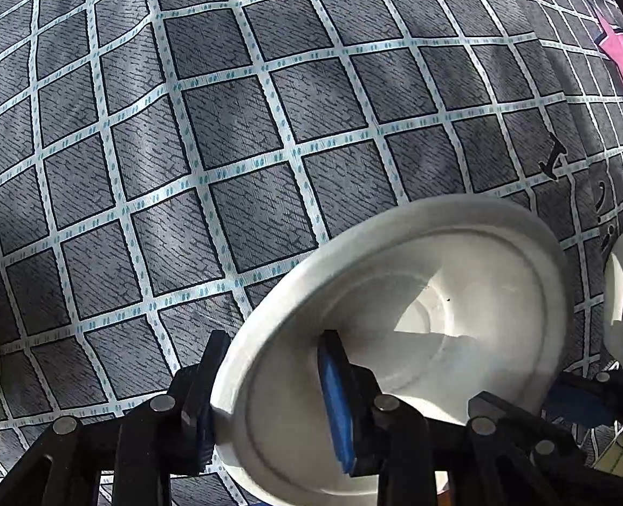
Need depth of the checked tablecloth at pixel (228,105) from the camera. Report lengths in centimeters. Round it. Tell me briefly. Answer: The depth is 13 centimeters.
What's the front-to-back distance from the spot at (326,272) to the spot at (404,278), relative to the camera (centimeters)? Round it. Tell me briefly. Answer: About 4 centimeters.
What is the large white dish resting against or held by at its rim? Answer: the gripper's fingers
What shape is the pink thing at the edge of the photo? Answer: It looks like a star with pointed tips.
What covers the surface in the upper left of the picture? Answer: a grey checked cloth
